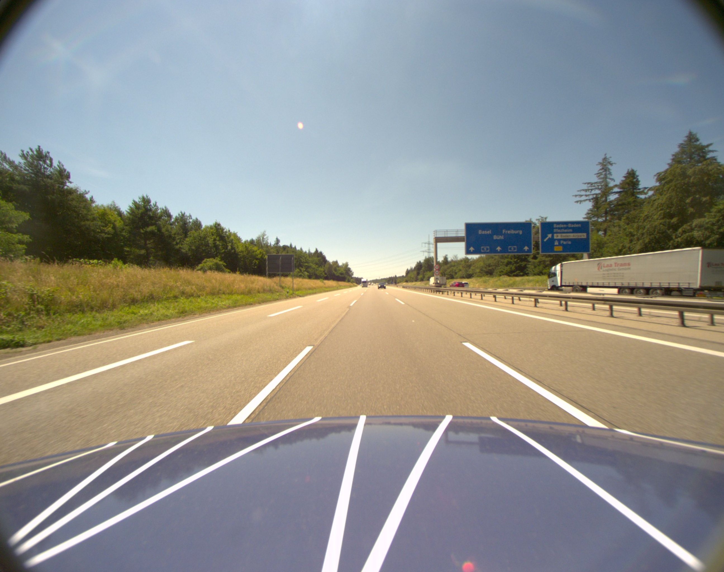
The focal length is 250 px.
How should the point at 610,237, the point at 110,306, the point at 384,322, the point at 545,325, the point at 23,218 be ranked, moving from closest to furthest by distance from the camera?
the point at 545,325, the point at 384,322, the point at 110,306, the point at 23,218, the point at 610,237

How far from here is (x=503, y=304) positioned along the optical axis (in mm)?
16115

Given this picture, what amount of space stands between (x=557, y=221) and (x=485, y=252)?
10.6m

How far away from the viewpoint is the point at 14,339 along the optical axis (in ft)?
25.6

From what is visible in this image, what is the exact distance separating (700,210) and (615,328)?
51.6 m

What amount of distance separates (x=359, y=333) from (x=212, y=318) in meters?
10.5

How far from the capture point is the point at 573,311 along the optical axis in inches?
461

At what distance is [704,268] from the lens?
18156 mm

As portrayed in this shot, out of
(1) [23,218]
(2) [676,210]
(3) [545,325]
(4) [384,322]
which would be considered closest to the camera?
(3) [545,325]

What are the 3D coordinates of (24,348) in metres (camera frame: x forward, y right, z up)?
(7.40, -9.86, -1.73)

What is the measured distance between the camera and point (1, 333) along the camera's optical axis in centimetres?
787

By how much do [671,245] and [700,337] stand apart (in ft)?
152

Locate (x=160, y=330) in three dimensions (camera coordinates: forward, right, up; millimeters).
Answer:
(10924, -8713, -1782)

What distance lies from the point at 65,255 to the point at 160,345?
111 ft

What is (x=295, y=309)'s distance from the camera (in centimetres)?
1827

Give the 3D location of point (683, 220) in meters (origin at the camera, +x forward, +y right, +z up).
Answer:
(37.09, 46.77, 9.99)

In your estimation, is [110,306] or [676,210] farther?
[676,210]

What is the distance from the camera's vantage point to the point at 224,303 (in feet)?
62.4

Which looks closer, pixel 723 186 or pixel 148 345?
pixel 148 345

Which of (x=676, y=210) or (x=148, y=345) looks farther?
(x=676, y=210)

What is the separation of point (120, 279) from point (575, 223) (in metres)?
48.0

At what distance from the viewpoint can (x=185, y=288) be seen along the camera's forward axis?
17.3 m

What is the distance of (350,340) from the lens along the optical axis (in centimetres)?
750
